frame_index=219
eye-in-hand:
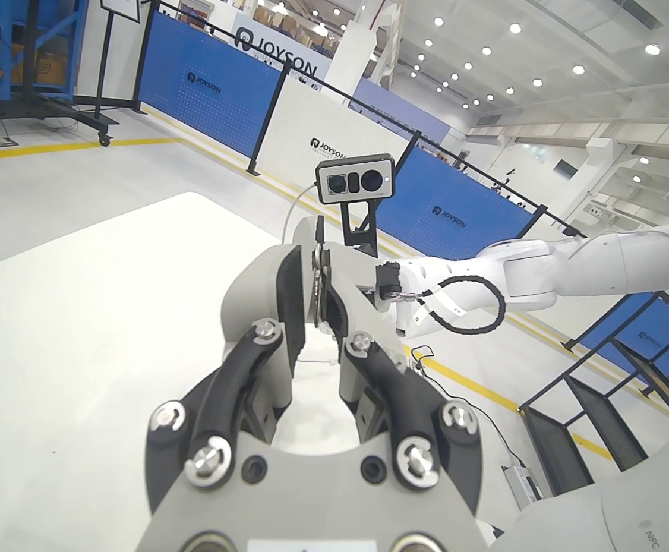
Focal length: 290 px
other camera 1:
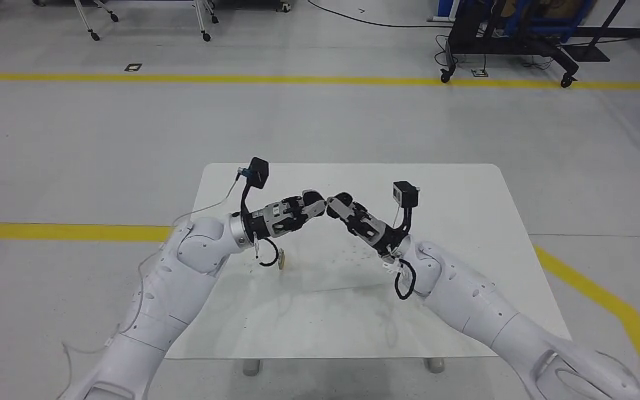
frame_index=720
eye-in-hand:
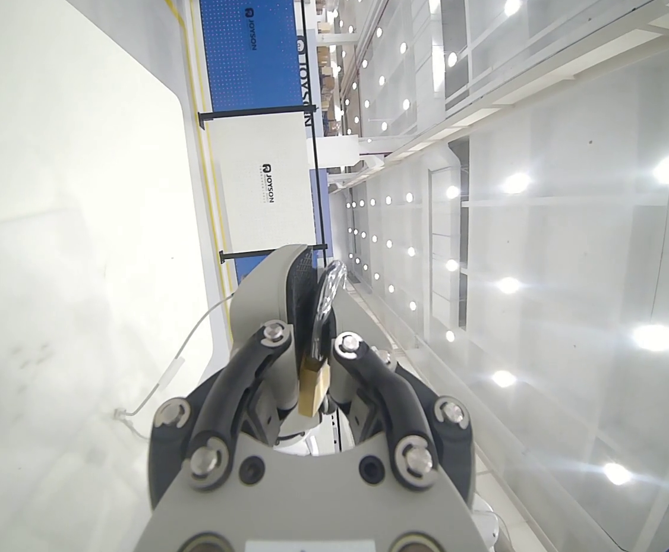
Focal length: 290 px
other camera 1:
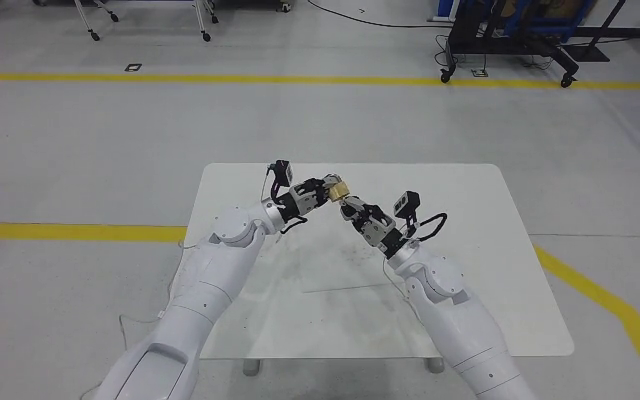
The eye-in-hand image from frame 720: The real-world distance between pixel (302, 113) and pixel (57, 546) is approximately three hundred forty-six centimetres.
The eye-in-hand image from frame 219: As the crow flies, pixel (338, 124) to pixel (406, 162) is eighty-three centimetres.
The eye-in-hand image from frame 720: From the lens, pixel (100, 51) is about thirty-one centimetres away.
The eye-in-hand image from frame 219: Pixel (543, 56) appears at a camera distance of four hundred twenty-seven centimetres.
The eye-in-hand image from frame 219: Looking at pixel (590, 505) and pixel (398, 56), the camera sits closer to pixel (590, 505).
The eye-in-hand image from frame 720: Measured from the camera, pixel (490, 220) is seven hundred forty-five centimetres away.
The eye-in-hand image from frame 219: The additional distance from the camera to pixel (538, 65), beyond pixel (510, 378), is two hundred eighteen centimetres.
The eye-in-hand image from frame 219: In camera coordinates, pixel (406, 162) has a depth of three hundred nine centimetres.
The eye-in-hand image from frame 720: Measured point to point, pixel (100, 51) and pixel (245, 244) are three hundred eleven centimetres apart.
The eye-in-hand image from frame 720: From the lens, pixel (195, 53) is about two hundred seventy-seven centimetres away.
